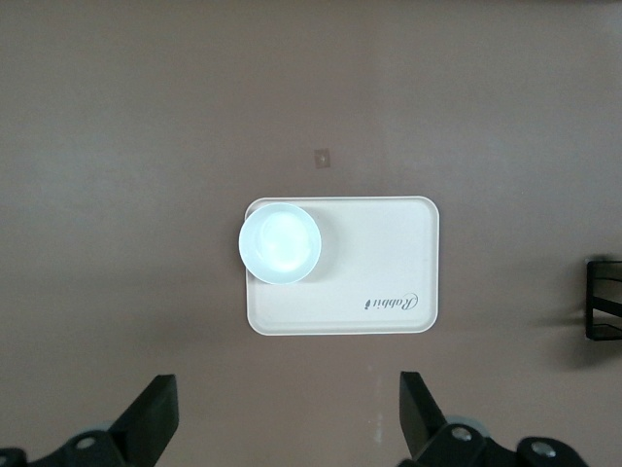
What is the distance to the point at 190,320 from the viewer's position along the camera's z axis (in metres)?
0.61

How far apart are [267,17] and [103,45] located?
0.840 ft

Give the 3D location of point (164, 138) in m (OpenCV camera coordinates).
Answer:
(-0.233, -0.154, 0.585)

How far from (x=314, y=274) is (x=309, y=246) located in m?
0.06

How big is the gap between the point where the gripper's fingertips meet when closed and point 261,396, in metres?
0.50

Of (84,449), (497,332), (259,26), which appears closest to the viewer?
(84,449)

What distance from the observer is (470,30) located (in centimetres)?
58.2

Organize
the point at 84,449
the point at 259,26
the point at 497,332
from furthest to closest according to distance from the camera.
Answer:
the point at 497,332, the point at 259,26, the point at 84,449

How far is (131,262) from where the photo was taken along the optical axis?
23.55 inches

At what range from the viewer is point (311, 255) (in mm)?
570

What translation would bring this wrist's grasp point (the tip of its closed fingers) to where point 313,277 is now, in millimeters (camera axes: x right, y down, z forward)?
(9, 2, 441)

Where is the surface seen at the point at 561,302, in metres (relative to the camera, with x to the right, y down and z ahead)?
(0.408, 0.106, 0.616)

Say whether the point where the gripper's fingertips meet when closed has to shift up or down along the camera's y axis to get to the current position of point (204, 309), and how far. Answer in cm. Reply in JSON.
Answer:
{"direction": "down", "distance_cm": 5.4}

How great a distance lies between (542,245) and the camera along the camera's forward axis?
0.61 metres

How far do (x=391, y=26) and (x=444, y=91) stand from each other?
5.13 inches

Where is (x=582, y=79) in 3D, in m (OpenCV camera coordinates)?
(0.425, -0.250, 0.591)

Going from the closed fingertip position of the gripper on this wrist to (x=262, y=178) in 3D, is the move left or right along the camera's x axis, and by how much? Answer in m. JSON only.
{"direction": "left", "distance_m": 0.070}

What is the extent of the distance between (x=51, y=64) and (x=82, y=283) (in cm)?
34.2

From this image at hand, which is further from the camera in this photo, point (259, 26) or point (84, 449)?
point (259, 26)

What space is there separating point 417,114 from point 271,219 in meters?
0.28

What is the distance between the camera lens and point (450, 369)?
62.1 cm

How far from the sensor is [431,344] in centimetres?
61.7

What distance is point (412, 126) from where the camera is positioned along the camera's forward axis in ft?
1.94

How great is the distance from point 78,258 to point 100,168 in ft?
0.48

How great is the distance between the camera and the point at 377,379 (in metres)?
0.62

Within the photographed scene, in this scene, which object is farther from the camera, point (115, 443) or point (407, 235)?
point (407, 235)

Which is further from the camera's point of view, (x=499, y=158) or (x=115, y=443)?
(x=499, y=158)
